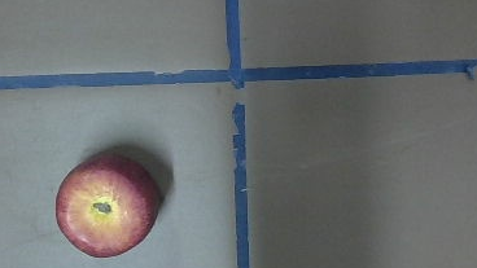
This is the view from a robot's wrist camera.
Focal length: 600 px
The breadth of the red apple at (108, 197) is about 7 centimeters.
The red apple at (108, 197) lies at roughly 42 centimeters from the camera.
